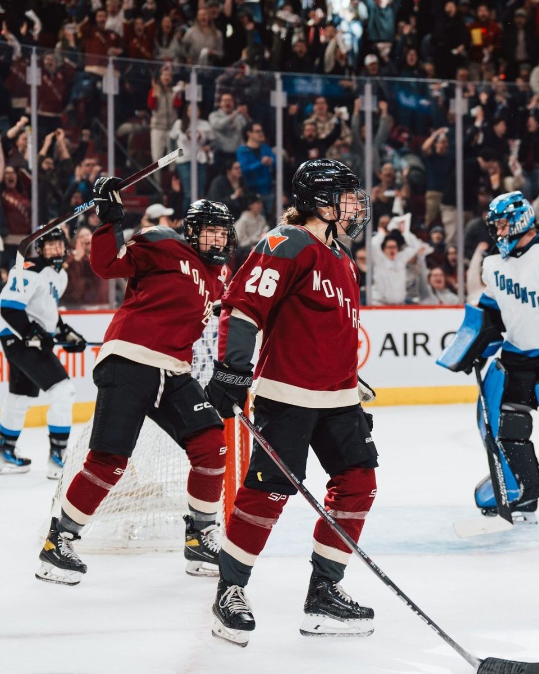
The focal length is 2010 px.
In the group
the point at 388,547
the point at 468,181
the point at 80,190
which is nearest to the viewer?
the point at 388,547

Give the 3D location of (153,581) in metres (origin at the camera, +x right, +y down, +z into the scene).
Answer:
(-0.35, 0.73, 6.02)

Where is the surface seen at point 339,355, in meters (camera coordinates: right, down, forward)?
(0.17, 0.04, 4.94)

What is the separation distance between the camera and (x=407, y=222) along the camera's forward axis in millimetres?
15539

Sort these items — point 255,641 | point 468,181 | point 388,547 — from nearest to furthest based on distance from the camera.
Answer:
point 255,641 < point 388,547 < point 468,181

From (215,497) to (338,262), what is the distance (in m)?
1.45

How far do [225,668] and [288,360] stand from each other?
80 cm

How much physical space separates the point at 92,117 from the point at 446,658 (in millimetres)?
9611

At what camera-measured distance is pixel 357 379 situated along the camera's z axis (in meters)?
5.23

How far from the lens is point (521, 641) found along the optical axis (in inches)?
193

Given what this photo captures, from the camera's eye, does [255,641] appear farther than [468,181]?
No

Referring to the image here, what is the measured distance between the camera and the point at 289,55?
17.2 metres

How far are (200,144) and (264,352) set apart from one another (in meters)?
9.58

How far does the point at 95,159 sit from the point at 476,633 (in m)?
9.13

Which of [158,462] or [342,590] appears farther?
[158,462]

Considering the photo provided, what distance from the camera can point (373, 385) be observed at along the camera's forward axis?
47.4ft

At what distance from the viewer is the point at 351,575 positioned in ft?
20.0

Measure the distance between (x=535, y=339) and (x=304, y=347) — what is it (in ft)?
8.40

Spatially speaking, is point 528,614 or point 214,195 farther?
point 214,195

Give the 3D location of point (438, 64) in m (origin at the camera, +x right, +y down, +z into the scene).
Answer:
(1.56, -2.50, 18.52)

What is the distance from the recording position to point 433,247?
615 inches

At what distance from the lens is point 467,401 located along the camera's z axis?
49.2ft

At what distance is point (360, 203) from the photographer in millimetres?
4953
